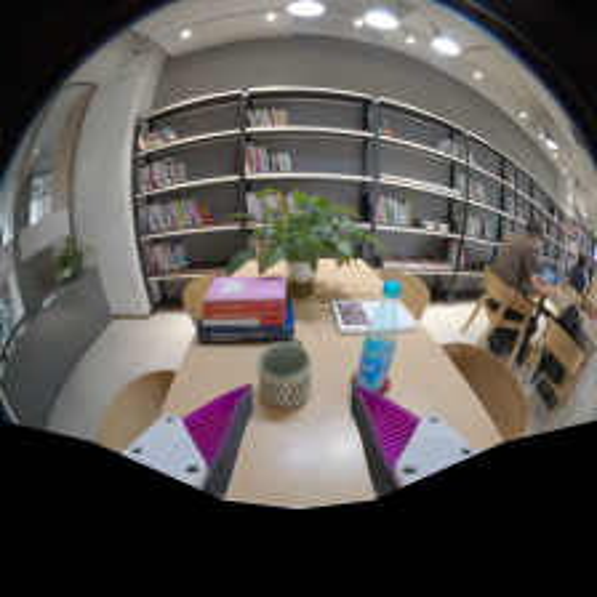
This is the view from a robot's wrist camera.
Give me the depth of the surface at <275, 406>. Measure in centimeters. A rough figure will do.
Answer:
About 41 centimeters.
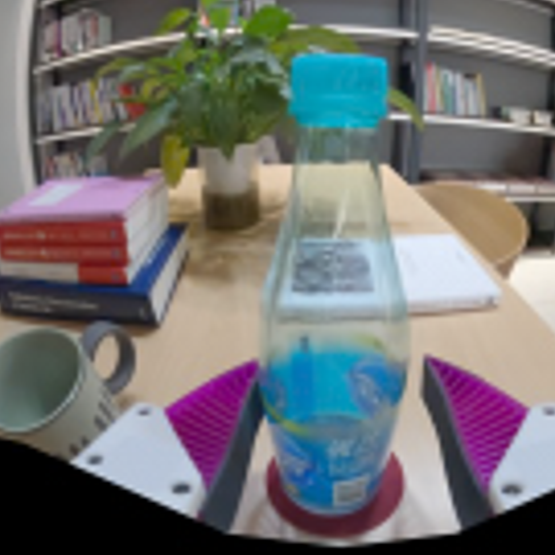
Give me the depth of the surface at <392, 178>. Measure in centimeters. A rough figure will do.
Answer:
About 79 centimeters.
